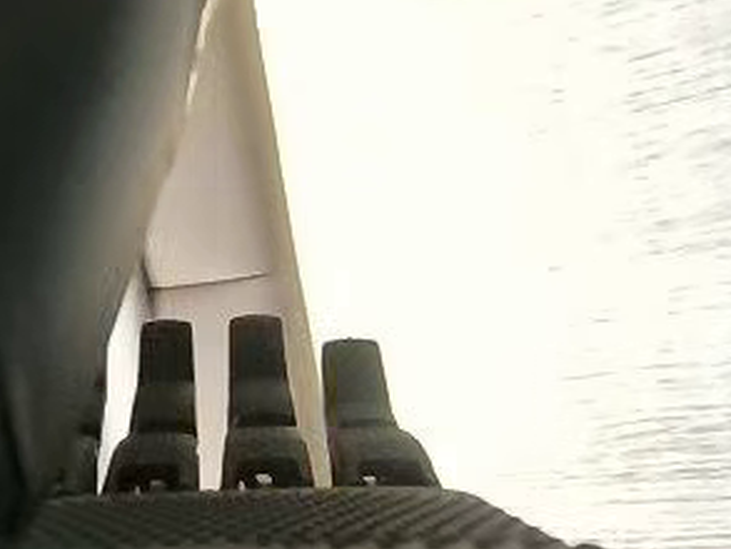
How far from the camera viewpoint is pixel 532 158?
63.9 cm

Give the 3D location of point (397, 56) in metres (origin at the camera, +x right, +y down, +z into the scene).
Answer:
(0.022, -0.171, 0.628)

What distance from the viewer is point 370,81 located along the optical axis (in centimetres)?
63.5

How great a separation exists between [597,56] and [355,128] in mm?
174

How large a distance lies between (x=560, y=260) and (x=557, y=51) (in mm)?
158

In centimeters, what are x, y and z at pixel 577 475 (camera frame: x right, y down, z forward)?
(17.3, 17.3, 71.5)

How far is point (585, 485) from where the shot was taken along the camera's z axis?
2.354 feet

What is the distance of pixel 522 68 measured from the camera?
621 millimetres

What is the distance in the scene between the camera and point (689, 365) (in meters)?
0.67

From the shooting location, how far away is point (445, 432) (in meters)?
0.72

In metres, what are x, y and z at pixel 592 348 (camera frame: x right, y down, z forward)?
(0.173, 0.060, 0.678)

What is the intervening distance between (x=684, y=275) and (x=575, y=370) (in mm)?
106

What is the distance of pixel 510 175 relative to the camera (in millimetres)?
645

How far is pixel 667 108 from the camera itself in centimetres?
61.9

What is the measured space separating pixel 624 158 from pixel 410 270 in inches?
6.80

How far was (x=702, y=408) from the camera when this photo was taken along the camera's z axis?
68.1 cm

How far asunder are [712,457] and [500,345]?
0.588ft
